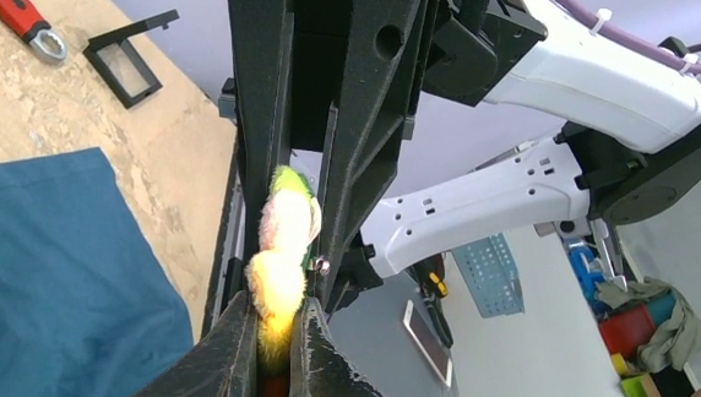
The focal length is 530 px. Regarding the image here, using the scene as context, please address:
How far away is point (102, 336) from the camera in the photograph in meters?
0.379

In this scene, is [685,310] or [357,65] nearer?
[357,65]

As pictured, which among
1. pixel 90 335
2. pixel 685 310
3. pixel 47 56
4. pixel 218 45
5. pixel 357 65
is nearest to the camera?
pixel 357 65

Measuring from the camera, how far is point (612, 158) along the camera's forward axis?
44.5 centimetres

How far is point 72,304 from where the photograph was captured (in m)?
0.370

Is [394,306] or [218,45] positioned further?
[394,306]

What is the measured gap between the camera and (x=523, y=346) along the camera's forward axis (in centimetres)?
263.4

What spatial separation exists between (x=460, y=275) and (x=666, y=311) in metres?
1.903

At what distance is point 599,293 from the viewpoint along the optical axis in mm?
2873

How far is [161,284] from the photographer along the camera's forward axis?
45.6 cm

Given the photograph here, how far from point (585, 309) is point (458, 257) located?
1870 millimetres

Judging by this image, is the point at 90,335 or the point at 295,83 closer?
the point at 295,83

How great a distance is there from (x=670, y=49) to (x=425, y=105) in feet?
1.216

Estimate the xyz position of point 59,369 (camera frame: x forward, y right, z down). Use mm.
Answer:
(337, -197, 115)

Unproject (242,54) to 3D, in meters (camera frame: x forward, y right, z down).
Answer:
(0.160, -0.033, -0.044)

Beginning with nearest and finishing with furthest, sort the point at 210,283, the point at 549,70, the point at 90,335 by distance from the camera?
the point at 549,70
the point at 90,335
the point at 210,283

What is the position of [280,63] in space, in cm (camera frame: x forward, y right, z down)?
(15.9, -2.2, -4.1)

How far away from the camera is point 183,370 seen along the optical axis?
87 millimetres

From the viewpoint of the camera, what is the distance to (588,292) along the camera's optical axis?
9.448 ft

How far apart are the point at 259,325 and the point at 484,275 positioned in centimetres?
105.9

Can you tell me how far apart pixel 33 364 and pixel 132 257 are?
0.134 metres

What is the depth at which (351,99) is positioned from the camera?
0.157 meters

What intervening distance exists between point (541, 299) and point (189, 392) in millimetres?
2897
